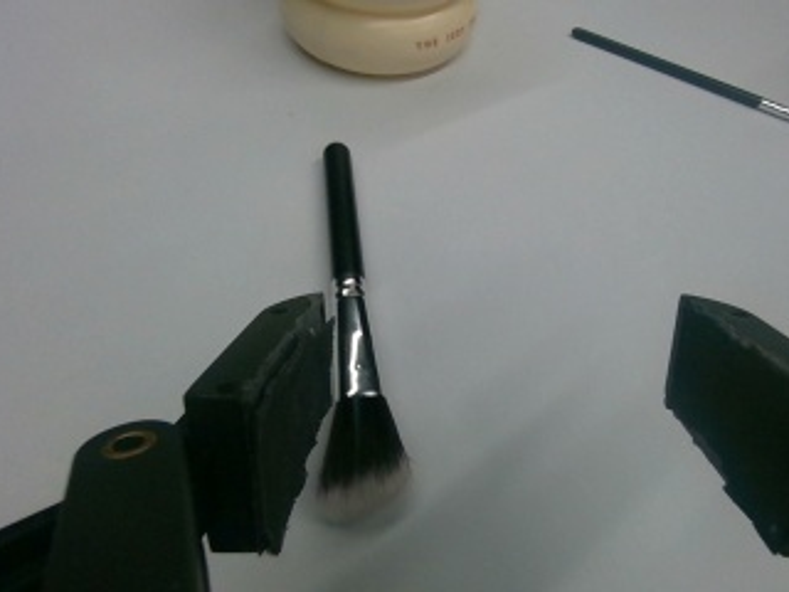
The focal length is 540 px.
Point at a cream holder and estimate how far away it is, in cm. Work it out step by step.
Location: (383, 38)
Edge pixels: (294, 38), (467, 38)
Apparent size = 467 - 294 = 173 px
Actual size ≈ 8.5 cm
Depth = focal length * actual size / apparent size = 540 * 8.5 / 173 = 26.5 cm
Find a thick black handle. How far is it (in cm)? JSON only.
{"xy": [346, 255], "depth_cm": 19.6}
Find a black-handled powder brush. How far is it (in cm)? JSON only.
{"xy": [363, 474], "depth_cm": 15.3}
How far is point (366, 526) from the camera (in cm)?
15.1
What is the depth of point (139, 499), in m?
0.056
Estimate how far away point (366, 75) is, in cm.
27.2
